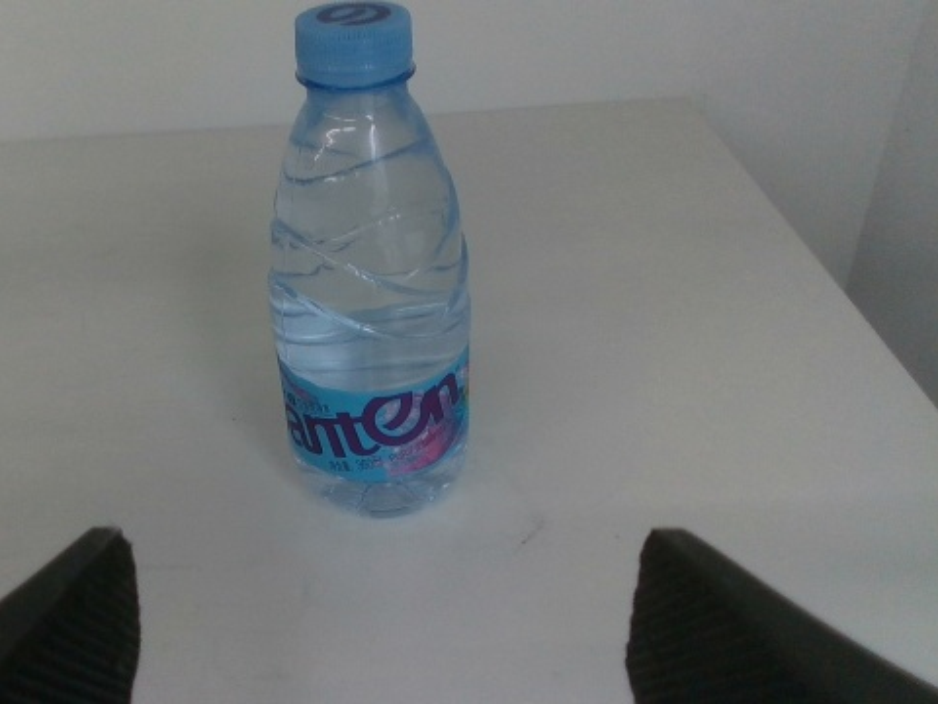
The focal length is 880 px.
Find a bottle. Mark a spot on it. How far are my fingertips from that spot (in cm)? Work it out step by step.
Where the fingertips would meet: at (388, 587), depth: about 11.9 cm
Bottle: at (368, 245), depth: about 25.5 cm
Forward = object depth - fingertip depth = 25.5 - 11.9 = 13.6 cm
Right of the fingertips: about 0.2 cm
Down from the fingertips: about -6.2 cm
Total distance = sqrt(forward^2 + right^2 + down^2) = sqrt(13.6^2 + 0.2^2 + (-6.2)^2) = 14.9 cm
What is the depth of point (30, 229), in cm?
52.3
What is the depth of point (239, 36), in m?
0.59
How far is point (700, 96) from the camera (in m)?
0.61
